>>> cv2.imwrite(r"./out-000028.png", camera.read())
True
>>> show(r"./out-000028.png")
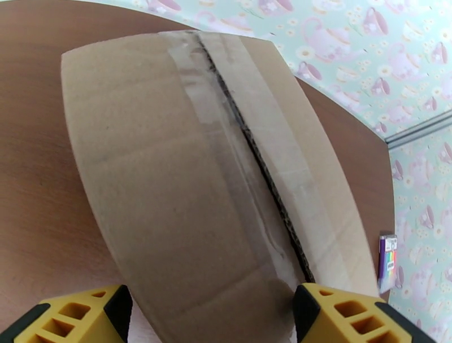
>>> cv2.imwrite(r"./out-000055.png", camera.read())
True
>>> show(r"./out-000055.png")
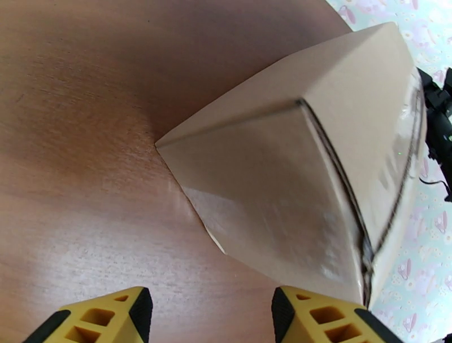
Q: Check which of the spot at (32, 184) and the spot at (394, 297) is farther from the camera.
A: the spot at (394, 297)
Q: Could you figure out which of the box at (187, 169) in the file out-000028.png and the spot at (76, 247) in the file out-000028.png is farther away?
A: the spot at (76, 247) in the file out-000028.png
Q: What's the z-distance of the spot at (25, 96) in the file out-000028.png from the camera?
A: 7.8 inches
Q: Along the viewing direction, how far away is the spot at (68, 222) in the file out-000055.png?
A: 6.6 inches
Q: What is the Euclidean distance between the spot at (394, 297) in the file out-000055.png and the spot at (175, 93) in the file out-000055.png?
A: 31.8 inches
